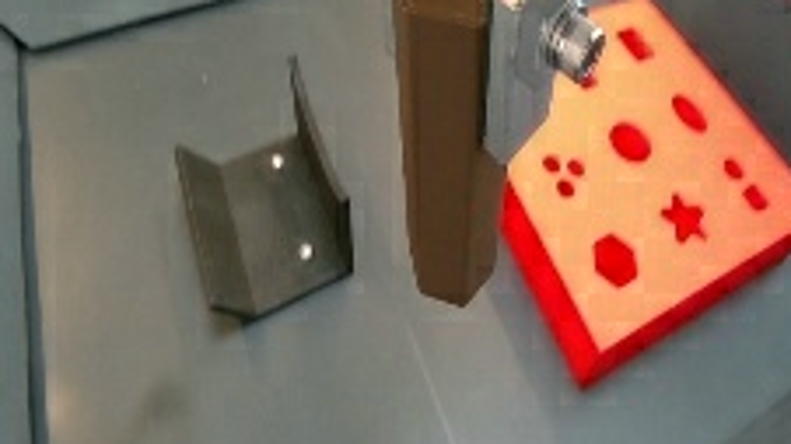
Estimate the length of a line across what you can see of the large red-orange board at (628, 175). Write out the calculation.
Physical size ~ 23.5 cm
Edges: (515, 251), (736, 103)
Size in the image = sqrt((736 - 515)**2 + (251 - 103)**2) = 266 px
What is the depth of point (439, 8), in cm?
11.9
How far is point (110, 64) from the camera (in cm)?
52.0
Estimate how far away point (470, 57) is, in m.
0.122
